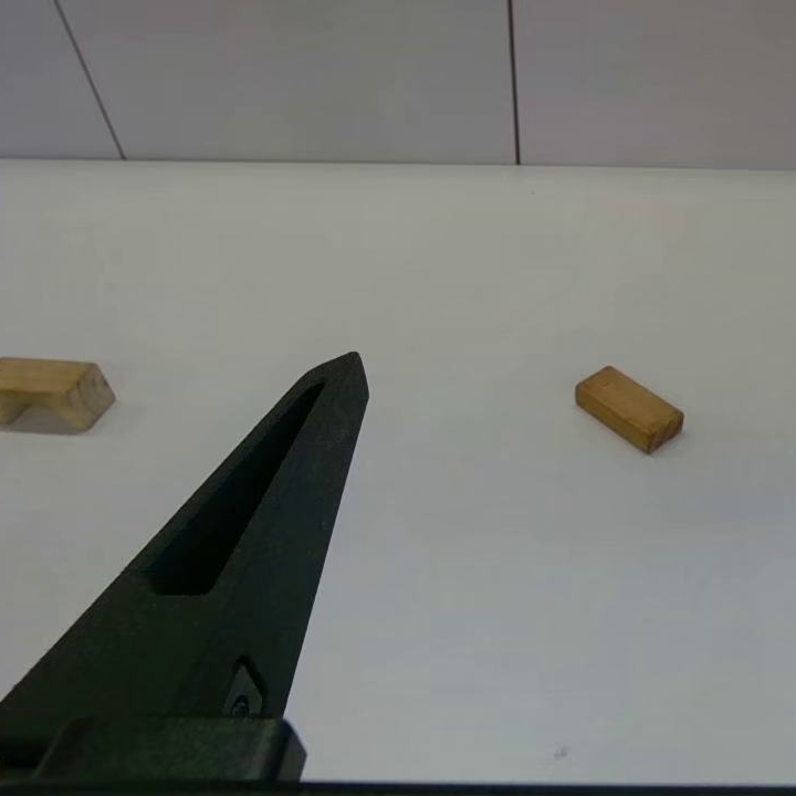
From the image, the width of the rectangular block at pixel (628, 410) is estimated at 1.3 inches.
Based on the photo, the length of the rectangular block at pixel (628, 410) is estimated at 2.4 inches.
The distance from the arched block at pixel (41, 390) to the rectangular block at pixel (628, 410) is 13.3 inches.
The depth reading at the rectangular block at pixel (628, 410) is 15.6 inches.
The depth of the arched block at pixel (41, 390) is 15.8 inches.
